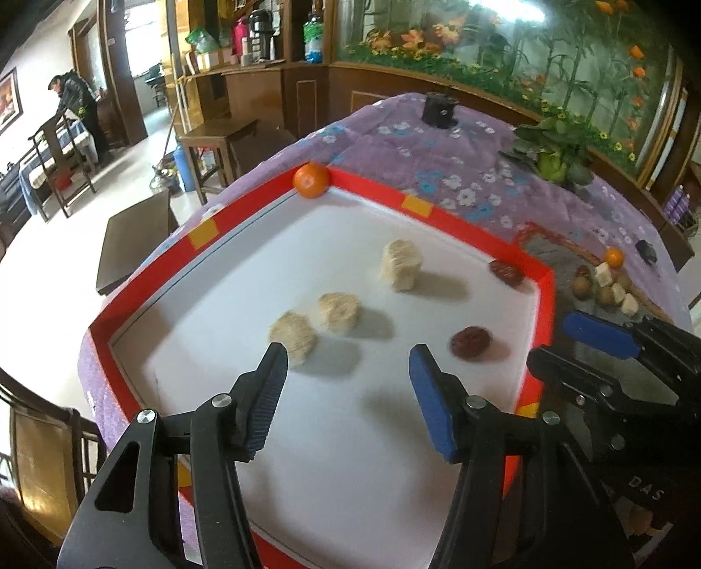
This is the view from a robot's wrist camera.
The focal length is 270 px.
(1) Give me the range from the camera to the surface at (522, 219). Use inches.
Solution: approximately 10.4 inches
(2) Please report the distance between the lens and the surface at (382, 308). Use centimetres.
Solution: approximately 18.0 centimetres
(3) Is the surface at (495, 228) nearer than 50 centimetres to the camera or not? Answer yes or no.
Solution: yes
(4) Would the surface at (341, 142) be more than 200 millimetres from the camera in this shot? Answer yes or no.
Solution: yes
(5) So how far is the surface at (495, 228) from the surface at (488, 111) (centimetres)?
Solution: approximately 110.7 centimetres
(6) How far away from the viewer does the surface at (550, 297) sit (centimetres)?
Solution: approximately 16.2 centimetres
